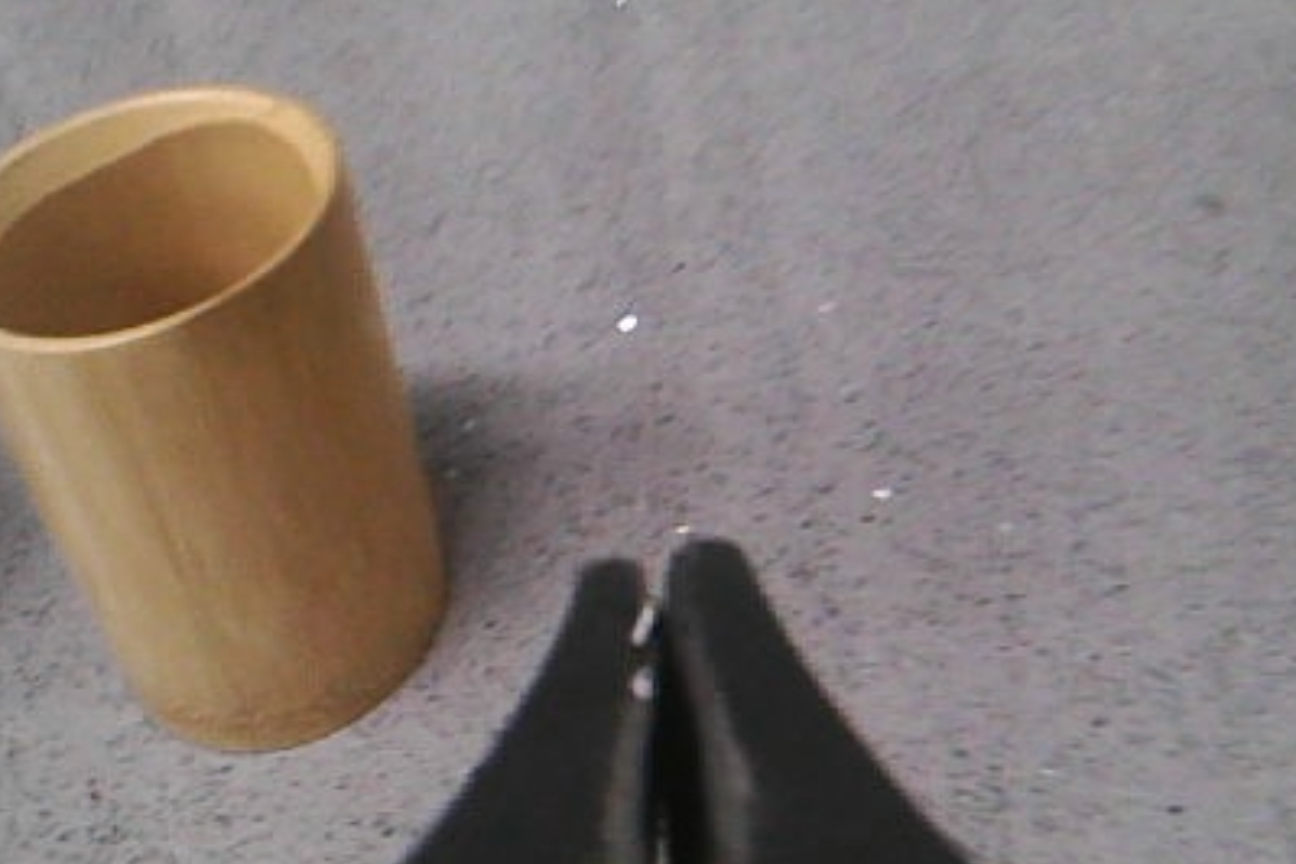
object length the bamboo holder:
14.7 cm.
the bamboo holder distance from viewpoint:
36.3 cm.
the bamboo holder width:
7.6 cm.
